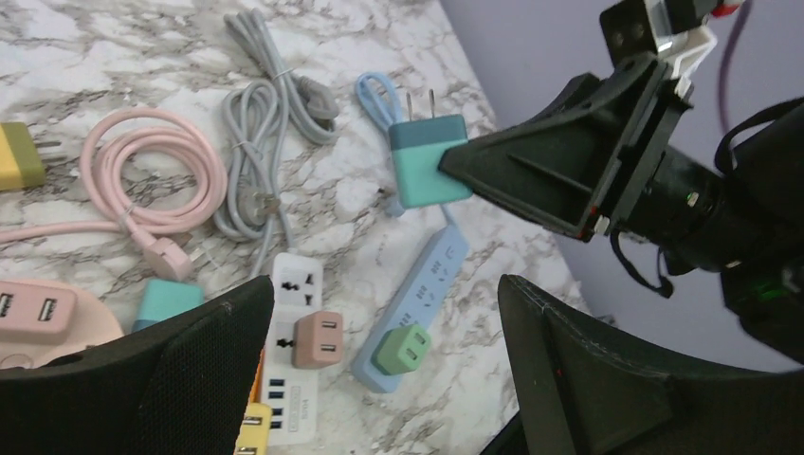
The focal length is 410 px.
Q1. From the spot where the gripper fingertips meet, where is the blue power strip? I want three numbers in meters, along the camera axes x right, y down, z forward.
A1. (0.024, 0.052, 0.309)

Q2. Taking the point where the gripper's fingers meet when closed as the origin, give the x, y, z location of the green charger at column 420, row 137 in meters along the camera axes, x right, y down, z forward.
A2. (0.015, -0.068, 0.064)

